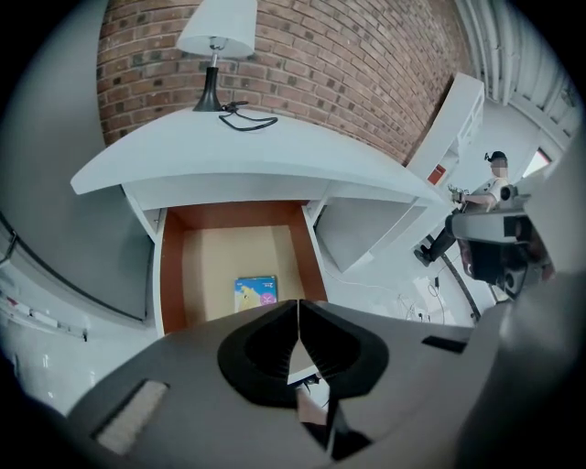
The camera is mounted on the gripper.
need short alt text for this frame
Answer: Gripper view of a white desk with an open drawer in front of a brick wall.
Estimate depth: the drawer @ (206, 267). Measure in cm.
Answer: 27.3 centimetres
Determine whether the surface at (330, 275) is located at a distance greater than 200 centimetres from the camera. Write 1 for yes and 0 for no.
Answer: 0
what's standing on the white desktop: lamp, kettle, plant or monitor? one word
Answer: Lamp
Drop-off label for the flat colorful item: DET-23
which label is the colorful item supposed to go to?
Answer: DET-23
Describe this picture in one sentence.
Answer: A wrist or gripper camera looks over a white desk with a lamp on top and an open drawer holding a small colorful flat item, with a brick wall behind and a person off to the right.
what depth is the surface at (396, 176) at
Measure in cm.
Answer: 29.8 centimetres
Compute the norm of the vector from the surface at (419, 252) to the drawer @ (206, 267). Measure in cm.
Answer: 221.0 centimetres
